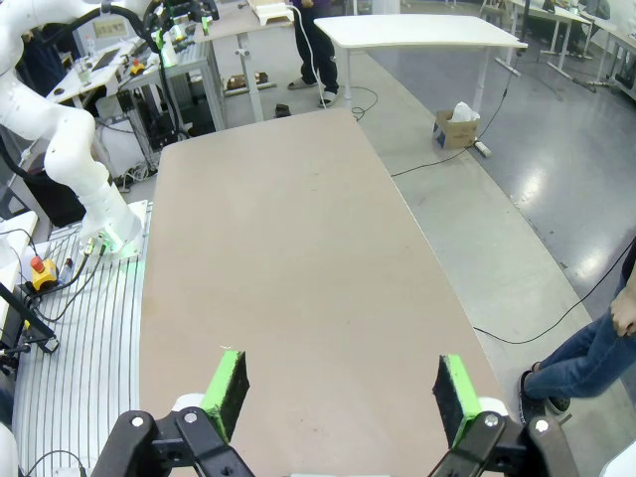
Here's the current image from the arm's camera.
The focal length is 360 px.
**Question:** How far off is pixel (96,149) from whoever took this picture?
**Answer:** around 215.6cm

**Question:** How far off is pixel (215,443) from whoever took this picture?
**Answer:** around 8.0cm

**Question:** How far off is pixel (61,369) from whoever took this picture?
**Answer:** around 71.1cm

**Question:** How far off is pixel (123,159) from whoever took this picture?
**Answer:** around 238.9cm

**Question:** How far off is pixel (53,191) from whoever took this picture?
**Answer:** around 185.9cm

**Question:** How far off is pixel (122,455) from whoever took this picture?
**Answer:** around 7.0cm

